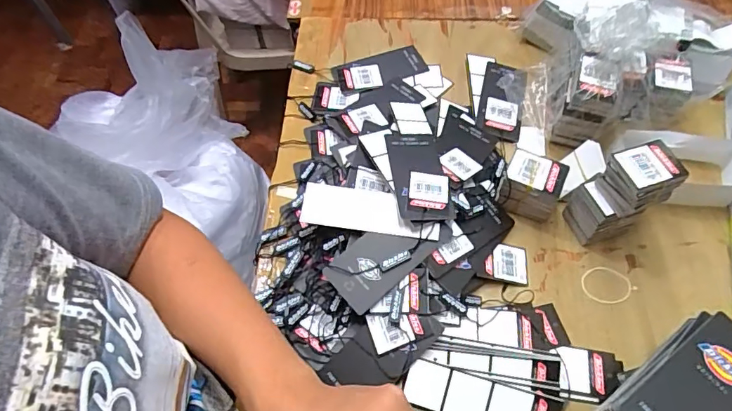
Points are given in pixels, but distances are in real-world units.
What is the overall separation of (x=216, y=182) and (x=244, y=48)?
17.92 inches

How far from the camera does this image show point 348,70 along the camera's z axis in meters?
0.556

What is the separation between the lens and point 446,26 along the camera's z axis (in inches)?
24.01

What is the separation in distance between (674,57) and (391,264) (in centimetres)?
37.4

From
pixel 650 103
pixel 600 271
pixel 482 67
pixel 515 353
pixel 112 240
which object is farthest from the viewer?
pixel 482 67

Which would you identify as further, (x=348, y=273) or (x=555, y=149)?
(x=555, y=149)

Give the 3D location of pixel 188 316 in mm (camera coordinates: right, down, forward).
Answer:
(-114, 71, 304)

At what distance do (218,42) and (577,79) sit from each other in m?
1.049

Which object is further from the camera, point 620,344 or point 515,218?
point 515,218

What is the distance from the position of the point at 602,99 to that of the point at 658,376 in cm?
25.0

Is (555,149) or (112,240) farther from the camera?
(555,149)

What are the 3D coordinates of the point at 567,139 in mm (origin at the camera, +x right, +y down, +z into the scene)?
(210, -68, 494)

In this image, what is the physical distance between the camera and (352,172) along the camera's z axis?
449 millimetres

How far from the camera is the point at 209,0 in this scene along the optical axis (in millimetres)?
1153

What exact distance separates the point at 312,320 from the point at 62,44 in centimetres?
207.3

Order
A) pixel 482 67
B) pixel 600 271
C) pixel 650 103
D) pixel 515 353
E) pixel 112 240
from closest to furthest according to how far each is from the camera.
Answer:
pixel 112 240 < pixel 515 353 < pixel 600 271 < pixel 650 103 < pixel 482 67

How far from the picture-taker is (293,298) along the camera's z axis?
16.52 inches

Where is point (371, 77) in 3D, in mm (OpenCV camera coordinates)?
(7, -150, 554)

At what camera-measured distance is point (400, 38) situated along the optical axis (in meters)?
0.597

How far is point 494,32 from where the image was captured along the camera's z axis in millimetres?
599

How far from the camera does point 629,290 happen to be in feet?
1.399

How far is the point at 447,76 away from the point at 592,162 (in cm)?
19.3

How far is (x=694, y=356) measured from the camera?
323 mm
